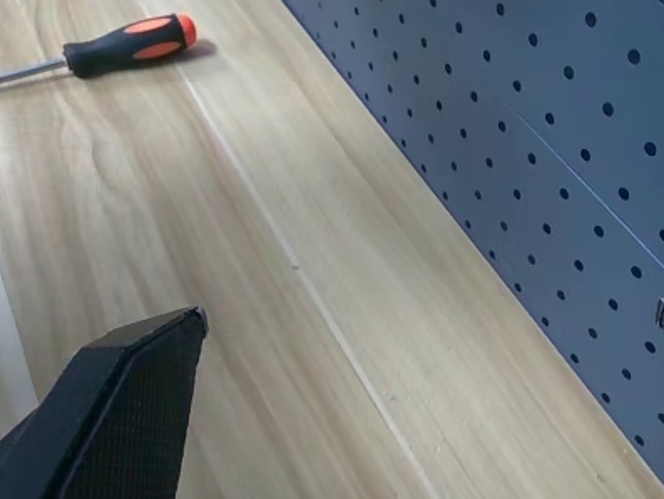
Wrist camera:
Operator: What's the camera depth reading for point column 345, row 488?
a. 27.9cm
b. 44.5cm
c. 113.1cm
d. 70.9cm
Robot: a
Operator: Is point column 238, row 231 more in the foreground than point column 385, row 469?
a. No
b. Yes
Robot: a
Operator: Does point column 218, row 429 fall at a range of less than 10cm from the camera?
a. Yes
b. No
Robot: b
Operator: I'm wondering how far point column 385, row 469 is from point column 566, row 57.
a. 7.2cm
b. 11.7cm
c. 18.9cm
Robot: c
Operator: Please report the distance between the lens and point column 566, row 57.
a. 61.9cm
b. 40.0cm
c. 25.9cm
Robot: c
Operator: Distance between point column 454, row 374 and point column 218, row 429 please
a. 11.4cm
b. 4.5cm
c. 7.1cm
d. 18.2cm
Robot: a
